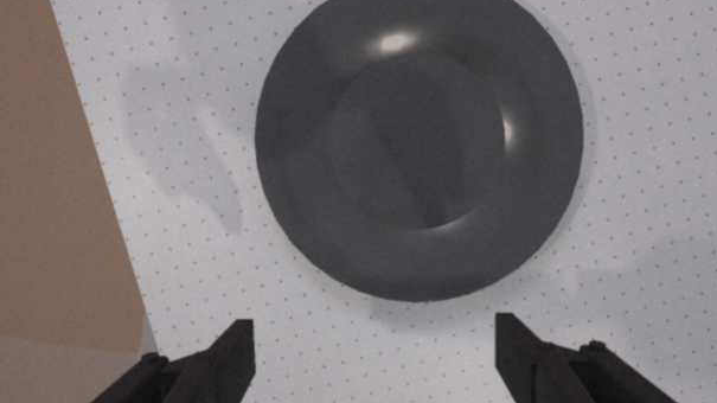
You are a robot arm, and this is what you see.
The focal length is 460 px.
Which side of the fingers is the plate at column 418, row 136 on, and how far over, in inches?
right 0.8
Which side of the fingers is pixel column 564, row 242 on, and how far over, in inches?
right 3.8
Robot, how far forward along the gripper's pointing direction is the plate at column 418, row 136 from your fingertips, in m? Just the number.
0.061
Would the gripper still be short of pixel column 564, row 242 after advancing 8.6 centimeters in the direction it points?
nope
